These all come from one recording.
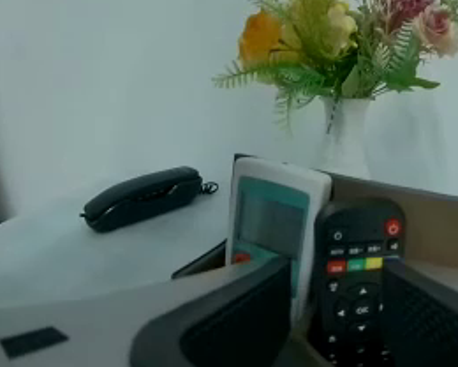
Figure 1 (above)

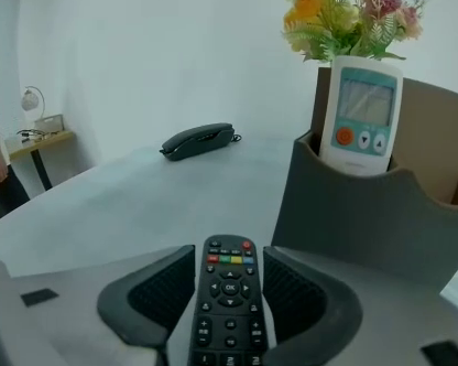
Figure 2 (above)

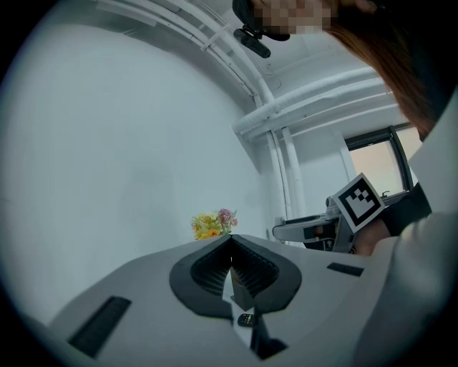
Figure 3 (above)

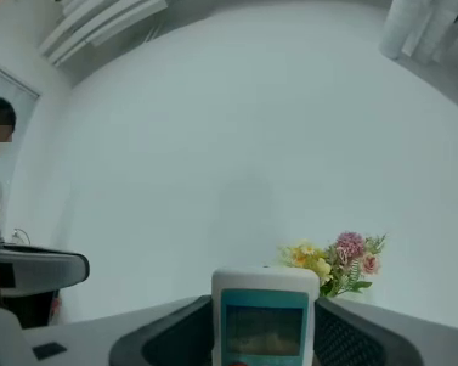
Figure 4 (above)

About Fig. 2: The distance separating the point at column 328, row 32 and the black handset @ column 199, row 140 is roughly 12.3 inches.
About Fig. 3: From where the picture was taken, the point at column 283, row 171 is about 41.2 inches away.
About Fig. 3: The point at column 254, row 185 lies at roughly 49.9 inches from the camera.
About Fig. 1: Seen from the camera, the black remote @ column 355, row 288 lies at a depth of 5.0 inches.
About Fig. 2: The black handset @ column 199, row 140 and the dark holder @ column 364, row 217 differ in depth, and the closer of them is the dark holder.
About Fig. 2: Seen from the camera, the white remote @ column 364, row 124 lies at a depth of 3.9 inches.
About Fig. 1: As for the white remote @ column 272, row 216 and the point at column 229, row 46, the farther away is the point at column 229, row 46.
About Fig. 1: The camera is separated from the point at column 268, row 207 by 5.7 inches.
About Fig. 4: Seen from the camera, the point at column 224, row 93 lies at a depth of 32.9 inches.
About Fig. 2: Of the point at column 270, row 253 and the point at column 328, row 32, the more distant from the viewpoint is the point at column 328, row 32.
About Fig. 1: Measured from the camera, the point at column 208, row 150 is 23.7 inches away.
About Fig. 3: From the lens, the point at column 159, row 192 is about 19.8 inches away.
